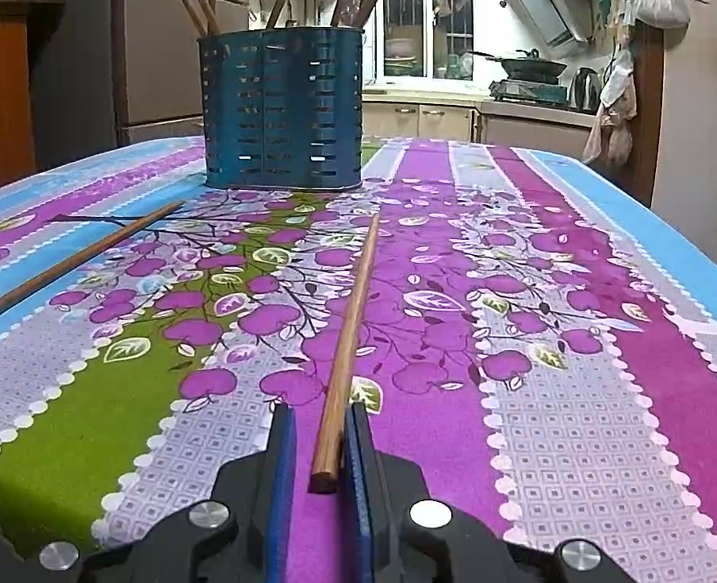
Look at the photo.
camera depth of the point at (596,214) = 0.385 m
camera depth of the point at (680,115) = 1.234 m
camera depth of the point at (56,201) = 0.408 m
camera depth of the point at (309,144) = 0.393 m
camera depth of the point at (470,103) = 2.978 m
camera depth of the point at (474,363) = 0.169 m
